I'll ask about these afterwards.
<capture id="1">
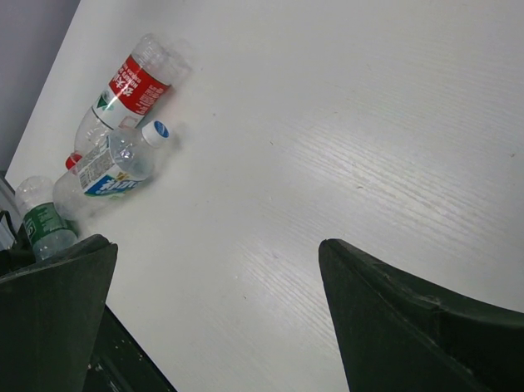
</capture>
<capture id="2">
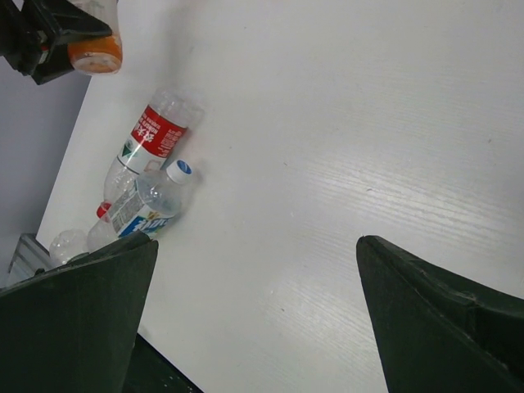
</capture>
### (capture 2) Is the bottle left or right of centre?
Left

